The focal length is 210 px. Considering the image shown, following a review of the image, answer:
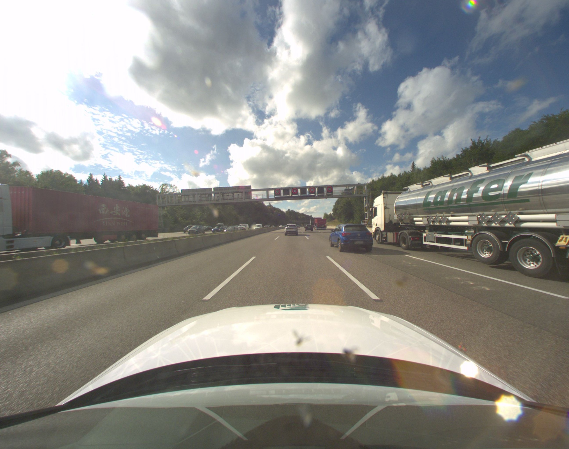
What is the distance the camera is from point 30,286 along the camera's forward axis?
193 inches

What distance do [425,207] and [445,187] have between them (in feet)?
4.44

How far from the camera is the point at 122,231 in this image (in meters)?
20.5

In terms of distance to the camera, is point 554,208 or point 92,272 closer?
point 554,208

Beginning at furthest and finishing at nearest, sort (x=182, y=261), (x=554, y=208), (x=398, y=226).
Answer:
(x=398, y=226), (x=182, y=261), (x=554, y=208)

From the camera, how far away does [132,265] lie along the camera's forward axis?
315 inches

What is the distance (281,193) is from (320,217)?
77.2 feet

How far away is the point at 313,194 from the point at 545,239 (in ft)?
137

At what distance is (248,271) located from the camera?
6960 millimetres

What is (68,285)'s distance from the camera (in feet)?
18.4

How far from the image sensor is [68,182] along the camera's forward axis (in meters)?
52.1

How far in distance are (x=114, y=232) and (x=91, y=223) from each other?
106 inches

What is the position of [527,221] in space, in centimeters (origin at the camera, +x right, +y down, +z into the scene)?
(681, -4, 606)

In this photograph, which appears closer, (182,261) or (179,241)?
(182,261)

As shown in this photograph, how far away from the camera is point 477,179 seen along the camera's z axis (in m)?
7.73

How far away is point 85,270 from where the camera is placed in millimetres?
6316

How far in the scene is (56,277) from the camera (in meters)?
5.52

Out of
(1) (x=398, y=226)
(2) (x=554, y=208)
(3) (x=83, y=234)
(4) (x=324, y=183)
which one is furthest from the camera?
(4) (x=324, y=183)

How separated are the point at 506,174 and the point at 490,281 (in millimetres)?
3722

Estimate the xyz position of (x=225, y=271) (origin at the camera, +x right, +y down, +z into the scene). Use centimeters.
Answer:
(-209, 159, 705)

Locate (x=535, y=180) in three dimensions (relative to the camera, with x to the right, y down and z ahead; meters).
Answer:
(6.76, -1.15, 5.83)

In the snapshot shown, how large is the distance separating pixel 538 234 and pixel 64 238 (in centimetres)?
2495

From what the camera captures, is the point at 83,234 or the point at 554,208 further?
the point at 83,234
